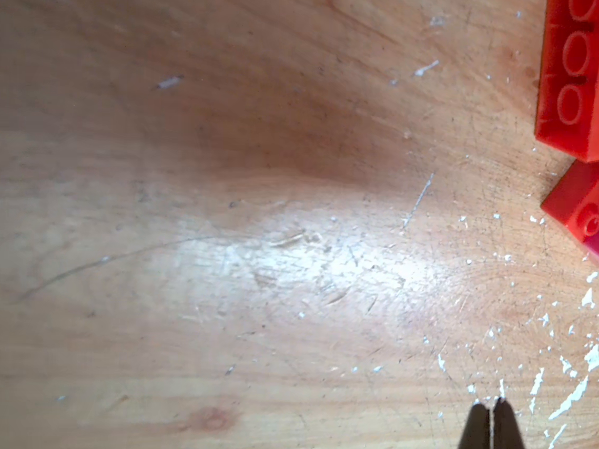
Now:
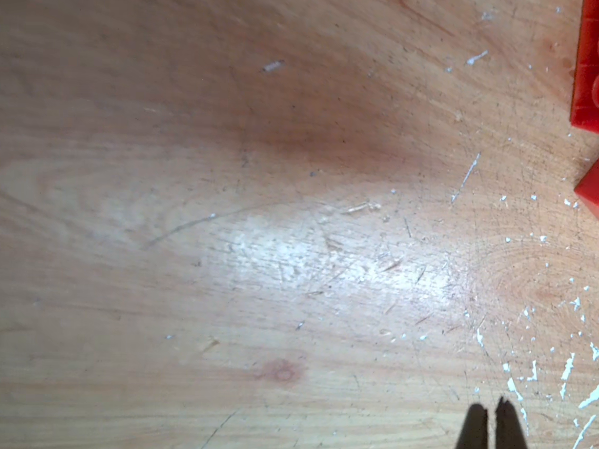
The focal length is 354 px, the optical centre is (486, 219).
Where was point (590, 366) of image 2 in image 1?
[560, 379]
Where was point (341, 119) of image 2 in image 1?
[264, 141]
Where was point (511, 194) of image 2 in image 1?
[471, 214]
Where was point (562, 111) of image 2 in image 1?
[526, 125]
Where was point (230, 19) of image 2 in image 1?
[104, 25]
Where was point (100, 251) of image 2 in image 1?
out of view
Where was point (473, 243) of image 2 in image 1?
[430, 268]
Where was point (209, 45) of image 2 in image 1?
[78, 58]
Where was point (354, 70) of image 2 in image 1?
[276, 85]
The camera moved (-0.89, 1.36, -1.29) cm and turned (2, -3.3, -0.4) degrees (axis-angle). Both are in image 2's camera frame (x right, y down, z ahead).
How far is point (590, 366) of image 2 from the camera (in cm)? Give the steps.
Match in image 1: (560, 379)
Lens distortion: small, but non-square pixels can throw off triangulation
Estimated depth ≈ 23.8 cm
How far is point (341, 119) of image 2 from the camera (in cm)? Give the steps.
Match in image 1: (264, 141)
Lens distortion: small
With the camera's turn undone = (264, 141) rotated by (-2, 3.3, 0.4) degrees = (293, 155)
Shift in x = 293 − 341 = -48 px
Pixels from centre = 293 − 486 = -193 px
Depth = (focal length × move right − pixels from centre × move ahead) / shift = (354 × (-0.89) − (-193) × (-1.29)) / (-48) = (-315.06 − 248.97) / (-48) = -564.03 / (-48) = 11.8 cm
